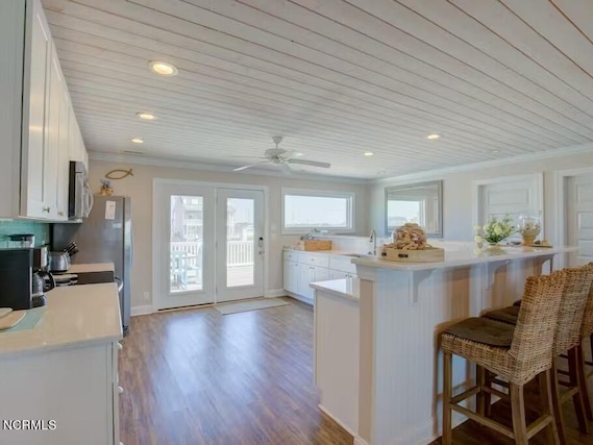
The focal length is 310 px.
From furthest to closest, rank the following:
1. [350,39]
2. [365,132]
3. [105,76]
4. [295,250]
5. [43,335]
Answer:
[295,250]
[365,132]
[105,76]
[350,39]
[43,335]

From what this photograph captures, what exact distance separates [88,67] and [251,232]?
12.7ft

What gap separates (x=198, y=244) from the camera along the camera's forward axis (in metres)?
5.07

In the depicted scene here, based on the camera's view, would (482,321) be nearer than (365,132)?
Yes

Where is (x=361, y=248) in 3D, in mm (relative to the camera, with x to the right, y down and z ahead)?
(1109, 450, 5420)

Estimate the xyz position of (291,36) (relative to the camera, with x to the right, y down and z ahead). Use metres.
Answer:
(-0.03, -0.99, 1.67)

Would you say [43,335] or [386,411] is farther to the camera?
[386,411]

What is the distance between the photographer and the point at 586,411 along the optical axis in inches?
87.4

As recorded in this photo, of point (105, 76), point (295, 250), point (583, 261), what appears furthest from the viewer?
point (295, 250)

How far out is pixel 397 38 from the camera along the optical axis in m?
1.68

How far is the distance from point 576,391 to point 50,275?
3.59 metres

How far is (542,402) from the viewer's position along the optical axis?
185cm

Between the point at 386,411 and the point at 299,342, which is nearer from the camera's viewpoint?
the point at 386,411

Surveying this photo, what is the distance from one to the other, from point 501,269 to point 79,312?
119 inches

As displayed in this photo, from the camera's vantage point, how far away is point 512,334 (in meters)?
1.89

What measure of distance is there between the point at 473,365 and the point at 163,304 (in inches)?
164

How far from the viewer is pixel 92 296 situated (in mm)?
2078

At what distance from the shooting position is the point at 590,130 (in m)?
3.33

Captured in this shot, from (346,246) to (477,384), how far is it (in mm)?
3618

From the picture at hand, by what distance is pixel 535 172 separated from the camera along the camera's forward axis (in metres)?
4.33

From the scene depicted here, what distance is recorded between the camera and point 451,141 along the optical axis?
371 centimetres

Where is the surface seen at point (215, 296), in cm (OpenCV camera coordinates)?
(-136, 124, 521)

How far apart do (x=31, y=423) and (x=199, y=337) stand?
2612 millimetres
